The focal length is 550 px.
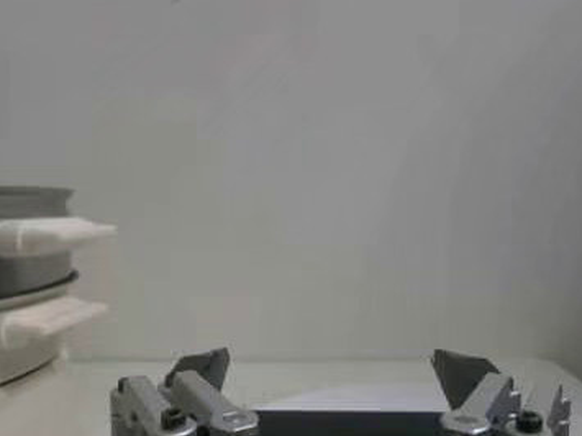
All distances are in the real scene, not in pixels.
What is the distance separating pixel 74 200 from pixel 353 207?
364mm

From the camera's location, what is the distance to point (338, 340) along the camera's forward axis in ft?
2.33

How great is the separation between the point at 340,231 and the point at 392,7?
28.8 cm

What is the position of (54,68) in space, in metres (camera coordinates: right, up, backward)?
(-0.302, 0.192, -0.711)

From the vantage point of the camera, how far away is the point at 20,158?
0.72 meters

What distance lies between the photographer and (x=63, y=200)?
433 mm

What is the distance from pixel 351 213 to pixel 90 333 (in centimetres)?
38.1

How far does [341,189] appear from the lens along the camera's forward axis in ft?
2.30

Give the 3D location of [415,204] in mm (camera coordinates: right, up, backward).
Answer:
(161, 18, -697)

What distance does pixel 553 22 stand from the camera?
26.54 inches

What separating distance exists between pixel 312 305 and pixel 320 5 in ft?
1.25

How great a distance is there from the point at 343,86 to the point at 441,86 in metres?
0.12

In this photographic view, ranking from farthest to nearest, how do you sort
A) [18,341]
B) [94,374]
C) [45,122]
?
[45,122]
[94,374]
[18,341]

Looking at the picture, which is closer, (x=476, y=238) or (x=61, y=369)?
(x=61, y=369)

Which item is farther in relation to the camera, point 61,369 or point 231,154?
point 231,154

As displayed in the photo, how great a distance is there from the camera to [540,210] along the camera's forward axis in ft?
2.27

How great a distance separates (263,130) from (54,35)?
0.29 m

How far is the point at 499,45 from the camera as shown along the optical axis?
679 mm

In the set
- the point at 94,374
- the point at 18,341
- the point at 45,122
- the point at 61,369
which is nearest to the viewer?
the point at 18,341

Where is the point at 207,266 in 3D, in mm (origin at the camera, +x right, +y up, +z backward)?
(-109, -64, -715)

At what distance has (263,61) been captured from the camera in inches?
27.35

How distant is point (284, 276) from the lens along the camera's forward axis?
27.97 inches

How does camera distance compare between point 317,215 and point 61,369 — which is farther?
point 317,215
